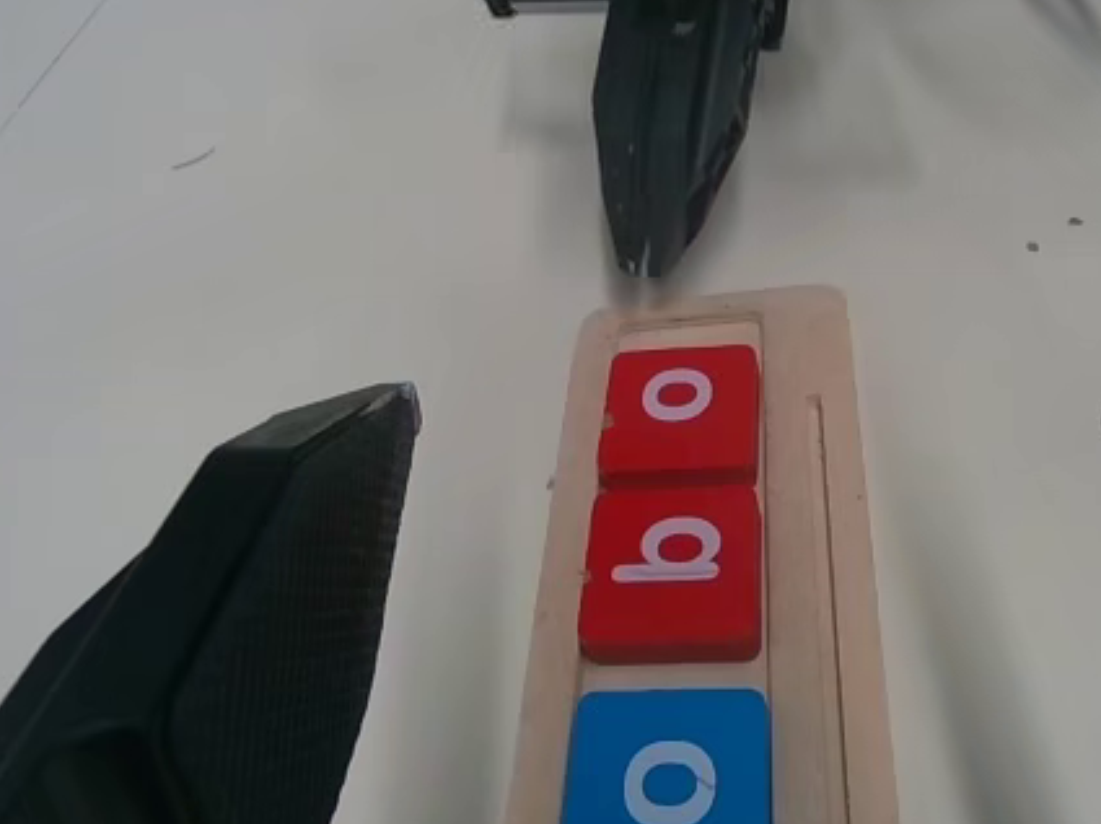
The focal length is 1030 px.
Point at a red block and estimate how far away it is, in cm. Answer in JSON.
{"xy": [672, 589], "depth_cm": 16.8}
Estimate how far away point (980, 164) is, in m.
0.26
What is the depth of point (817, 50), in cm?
30.7
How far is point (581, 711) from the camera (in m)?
0.16
